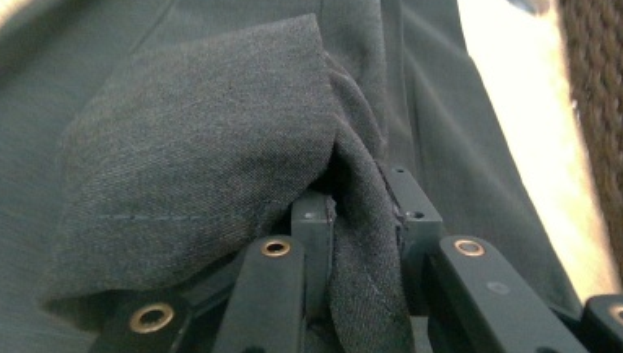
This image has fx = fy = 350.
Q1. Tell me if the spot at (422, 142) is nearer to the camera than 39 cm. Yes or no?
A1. yes

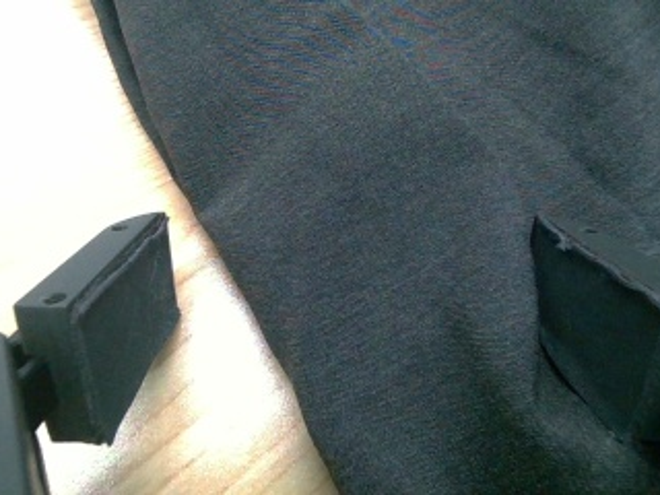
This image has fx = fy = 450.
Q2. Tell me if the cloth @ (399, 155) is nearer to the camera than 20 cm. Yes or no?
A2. yes

